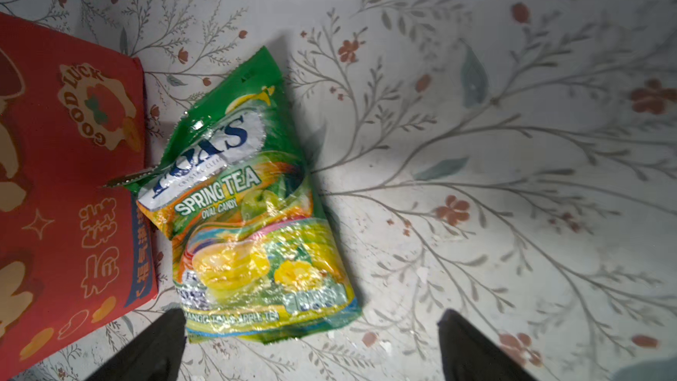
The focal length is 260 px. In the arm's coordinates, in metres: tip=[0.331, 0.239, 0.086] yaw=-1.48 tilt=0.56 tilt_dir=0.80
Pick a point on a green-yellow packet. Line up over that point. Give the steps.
Green-yellow packet: at (252, 211)
Going straight down, the gripper lands at: (360, 256)
Error right in the image: about -0.059 m
Error up in the image: about 0.028 m
Image right, in the arm's axes = (cos(yaw), sin(yaw)) = (cos(-1.48), sin(-1.48)) = (0.091, -0.996)
Image up, in the arm's axes = (-sin(yaw), cos(yaw)) = (0.996, 0.091)
Move = error right * image right + error up * image up = -0.059 * (0.091, -0.996) + 0.028 * (0.996, 0.091) = (0.023, 0.061) m
Goal = tip + move = (0.331, 0.239) + (0.023, 0.061) = (0.354, 0.300) m
Distance to move = sqrt(0.023^2 + 0.061^2) = 0.065 m
Lined up to begin with (within 0.02 m)? 0.065 >= 0.02, so no
